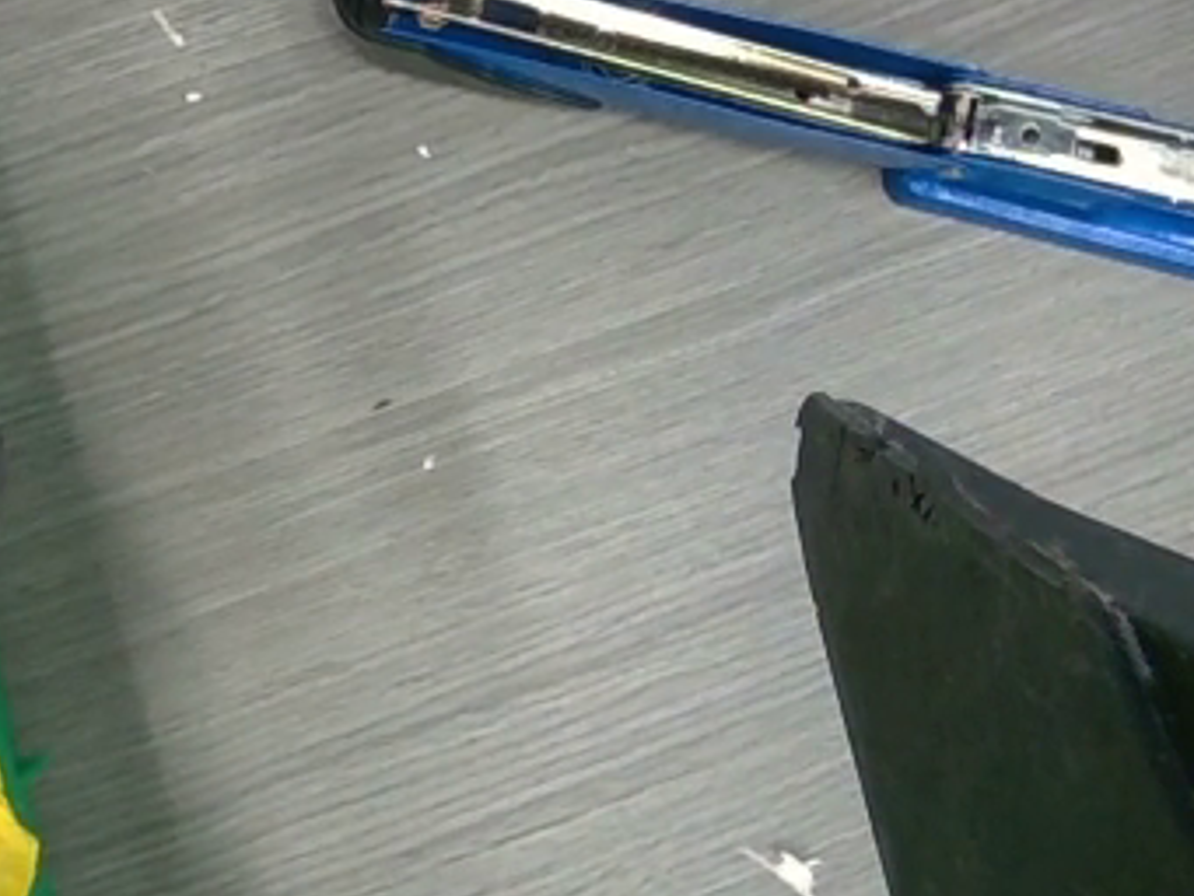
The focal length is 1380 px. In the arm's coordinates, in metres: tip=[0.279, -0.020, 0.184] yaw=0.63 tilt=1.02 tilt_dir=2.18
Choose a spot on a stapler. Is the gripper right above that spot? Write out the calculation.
Stapler: at (968, 145)
Spot straight below the gripper: (382, 441)
Error right in the image: about 0.131 m
Error up in the image: about 0.064 m
Image right, in the arm's axes = (cos(yaw), sin(yaw)) = (cos(0.63), sin(0.63)) = (0.808, 0.589)
Image up, in the arm's axes = (-sin(yaw), cos(yaw)) = (-0.589, 0.808)
Move = error right * image right + error up * image up = 0.131 * (0.808, 0.589) + 0.064 * (-0.589, 0.808) = (0.068, 0.129) m
Target = tip + move = (0.279, -0.020) + (0.068, 0.129) = (0.347, 0.109) m
Distance to move = sqrt(0.068^2 + 0.129^2) = 0.146 m
Lined up (within 0.02 m)? 0.146 >= 0.02, so no
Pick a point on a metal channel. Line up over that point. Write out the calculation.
Metal channel: at (642, 43)
Spot straight below the gripper: (382, 441)
Error right in the image: about 0.058 m
Error up in the image: about 0.086 m
Image right, in the arm's axes = (cos(yaw), sin(yaw)) = (cos(0.63), sin(0.63)) = (0.808, 0.589)
Image up, in the arm's axes = (-sin(yaw), cos(yaw)) = (-0.589, 0.808)
Move = error right * image right + error up * image up = 0.058 * (0.808, 0.589) + 0.086 * (-0.589, 0.808) = (-0.004, 0.104) m
Target = tip + move = (0.279, -0.020) + (-0.004, 0.104) = (0.275, 0.084) m
Distance to move = sqrt((-0.004)^2 + 0.104^2) = 0.104 m
Already lined up (within 0.02 m)? 0.104 >= 0.02, so no
